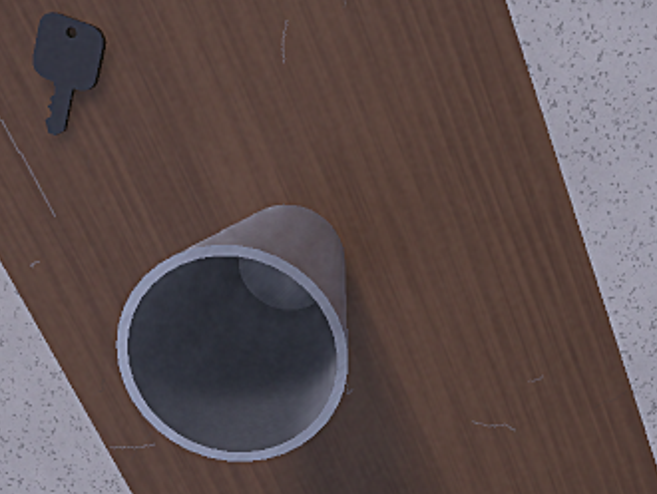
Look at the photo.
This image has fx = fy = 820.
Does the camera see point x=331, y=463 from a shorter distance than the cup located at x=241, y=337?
nope
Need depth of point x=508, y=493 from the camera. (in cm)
35.5 cm
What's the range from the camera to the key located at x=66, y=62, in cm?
32.7 cm
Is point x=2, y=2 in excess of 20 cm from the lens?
yep
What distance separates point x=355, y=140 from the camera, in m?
0.325 m
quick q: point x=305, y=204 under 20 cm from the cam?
nope
